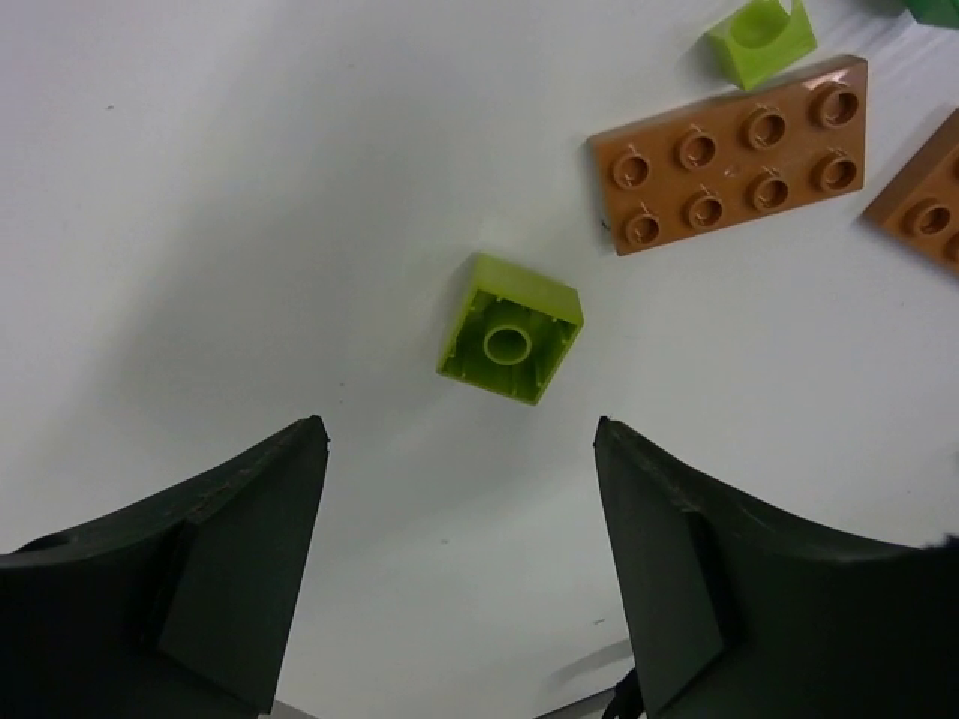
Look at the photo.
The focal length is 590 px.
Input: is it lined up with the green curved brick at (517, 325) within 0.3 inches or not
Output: No
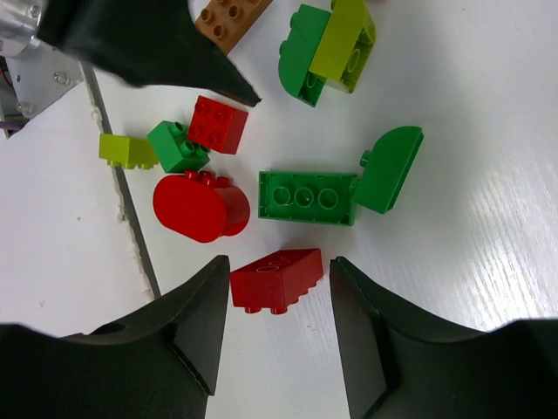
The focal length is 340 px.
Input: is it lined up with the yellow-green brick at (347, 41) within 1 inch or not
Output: No
